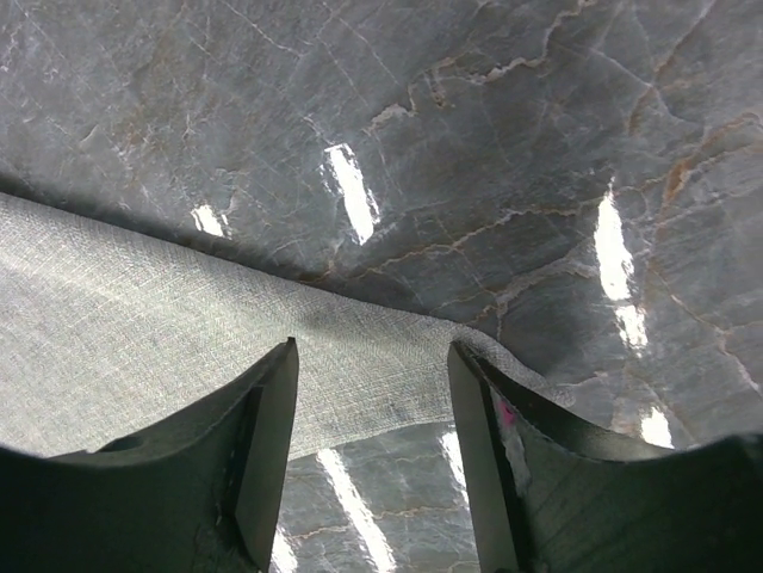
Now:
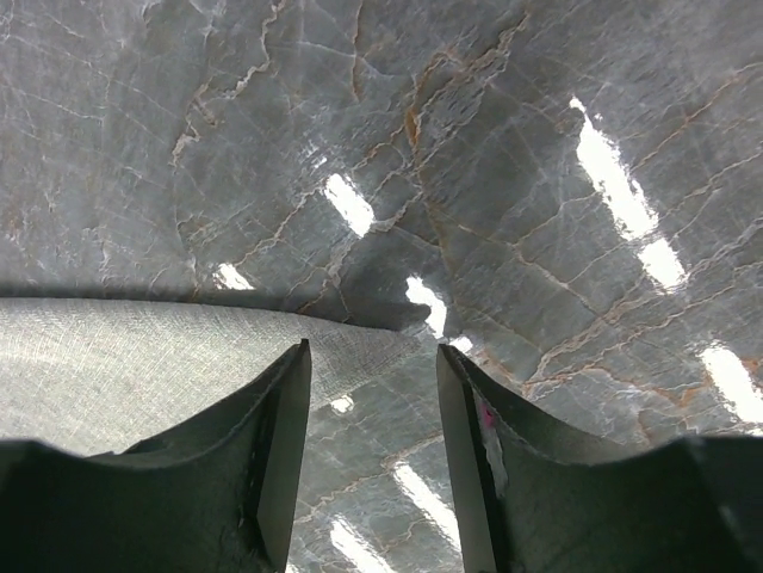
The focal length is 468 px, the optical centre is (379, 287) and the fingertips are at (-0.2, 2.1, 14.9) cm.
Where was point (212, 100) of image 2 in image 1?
[452, 79]
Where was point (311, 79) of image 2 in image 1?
[585, 94]
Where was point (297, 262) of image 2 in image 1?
[466, 278]
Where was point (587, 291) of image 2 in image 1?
out of view
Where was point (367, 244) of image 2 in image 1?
[558, 283]
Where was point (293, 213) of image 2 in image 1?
[488, 227]
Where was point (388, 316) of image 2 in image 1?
[543, 360]
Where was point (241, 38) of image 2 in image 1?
[523, 22]
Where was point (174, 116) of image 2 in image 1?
[395, 81]
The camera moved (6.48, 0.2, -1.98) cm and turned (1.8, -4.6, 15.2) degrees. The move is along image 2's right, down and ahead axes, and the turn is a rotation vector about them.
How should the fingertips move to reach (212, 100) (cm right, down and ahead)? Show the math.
Match in image 1: (452, 79)
Lens distortion: small
Corrected for the turn = (452, 79) rotated by (-1.8, 4.6, -15.2) degrees = (434, 77)
Parallax in x = 434 - 212 = 222 px
Pixels from centre = 434 - 379 = 55 px
Depth = (focal length * move right - pixels from centre * move ahead) / parallax = (468 * 6.48 - 55 * (-1.98)) / 222 = (3032.64 - (-108.9)) / 222 = 3141.54 / 222 = 14.2 cm
Right of the camera = (x - centre x) * depth / focal length = (212 - 379) * 14.2 / 468 = -5.1 cm
Down from the camera = (y - centre y) * depth / focal length = (100 - 287) * 14.2 / 468 = -5.7 cm
Offset = (right, down, depth) - fingertips = (-5.1, -5.7, 14.2) - (-0.2, 2.1, 14.9) = (-4.9, -7.8, -0.7) cm
Between the fingers? no
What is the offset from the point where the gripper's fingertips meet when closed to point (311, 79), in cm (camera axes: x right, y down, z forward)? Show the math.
Match in image 1: (585, 94)
Lens distortion: small
Corrected for the turn = (585, 94) rotated by (-1.8, 4.6, -15.2) degrees = (570, 52)
Parallax in x = 570 - 311 = 259 px
Pixels from centre = 570 - 379 = 191 px
Depth = (focal length * move right - pixels from centre * move ahead) / parallax = (468 * 6.48 - 191 * (-1.98)) / 259 = (3032.64 - (-378.18)) / 259 = 3410.82 / 259 = 13.2 cm
Right of the camera = (x - centre x) * depth / focal length = (311 - 379) * 13.2 / 468 = -1.9 cm
Down from the camera = (y - centre y) * depth / focal length = (79 - 287) * 13.2 / 468 = -5.9 cm
Offset = (right, down, depth) - fingertips = (-1.9, -5.9, 13.2) - (-0.2, 2.1, 14.9) = (-1.7, -8.0, -1.7) cm
Between the fingers? no
